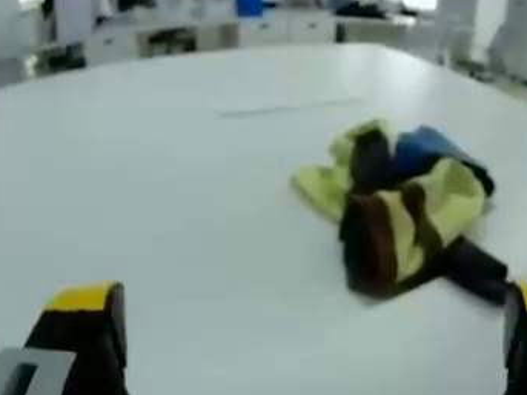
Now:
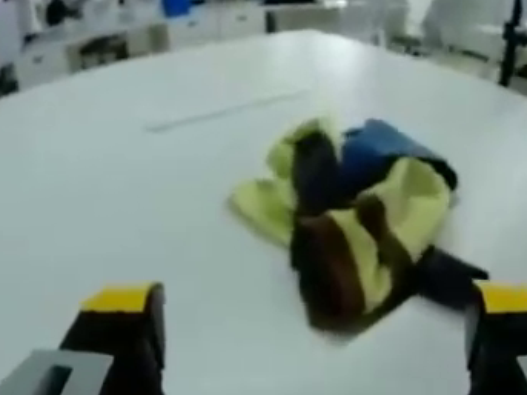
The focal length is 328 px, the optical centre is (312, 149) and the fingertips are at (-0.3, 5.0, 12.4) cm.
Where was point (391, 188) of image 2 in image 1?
[433, 180]
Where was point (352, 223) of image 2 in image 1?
[397, 203]
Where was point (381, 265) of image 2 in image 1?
[416, 243]
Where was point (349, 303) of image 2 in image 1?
[384, 269]
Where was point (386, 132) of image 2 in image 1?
[435, 136]
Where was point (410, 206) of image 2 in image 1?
[448, 200]
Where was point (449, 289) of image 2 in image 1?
[474, 277]
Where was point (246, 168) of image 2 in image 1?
[309, 156]
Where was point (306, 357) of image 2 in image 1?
[341, 312]
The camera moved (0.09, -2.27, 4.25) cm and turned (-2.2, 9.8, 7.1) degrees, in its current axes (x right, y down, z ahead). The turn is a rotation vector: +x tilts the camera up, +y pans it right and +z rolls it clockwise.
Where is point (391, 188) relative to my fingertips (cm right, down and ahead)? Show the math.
Same point in image 1: (433, 180)
Lens distortion: small
Without the rotation = (433, 180) rotated by (2.2, -9.8, -7.1) degrees = (374, 155)
Parallax in y = 155 − 188 = -33 px
Pixels from centre = 155 − 149 = 6 px
Depth = (focal length × move down − pixels from centre × move ahead) ÷ parallax = (328 × (-2.27) − 6 × 4.25) ÷ (-33) = (-744.56 − 25.5) ÷ (-33) = -770.06 ÷ (-33) = 23.3 cm
Right of the camera ≈ 5.8 cm
Down from the camera ≈ 2.8 cm
From the fingertips = (right, down, depth) − fingertips = (5.8, 2.8, 23.3) − (-0.3, 5.0, 12.4) = (6.1, -2.2, 10.9) cm
Between the fingers? no
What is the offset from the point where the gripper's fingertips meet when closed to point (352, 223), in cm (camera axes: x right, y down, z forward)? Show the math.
Same point in image 1: (397, 203)
Lens distortion: small
Without the rotation = (397, 203) rotated by (2.2, -9.8, -7.1) degrees = (344, 182)
Parallax in y = 182 − 223 = -41 px
Pixels from centre = 182 − 149 = 33 px
Depth = (focal length × move down − pixels from centre × move ahead) ÷ parallax = (328 × (-2.27) − 33 × 4.25) ÷ (-41) = (-744.56 − 140.25) ÷ (-41) = -884.81 ÷ (-41) = 21.6 cm
Right of the camera = (x − centre x) × depth ÷ focal length = (352 − 312) × 21.6 ÷ 328 = 2.6 cm
Down from the camera = (y − centre y) × depth ÷ focal length = (223 − 149) × 21.6 ÷ 328 = 4.9 cm
From the fingertips = (right, down, depth) − fingertips = (2.6, 4.9, 21.6) − (-0.3, 5.0, 12.4) = (2.9, -0.1, 9.2) cm
Between the fingers? no
